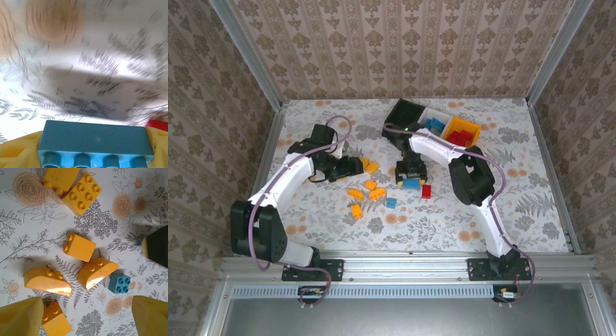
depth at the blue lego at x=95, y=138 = 7.9 cm
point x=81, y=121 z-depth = 11.8 cm
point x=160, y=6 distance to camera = 6.3 cm
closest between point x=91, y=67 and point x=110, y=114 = Point x=91, y=67
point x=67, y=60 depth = 8.5 cm
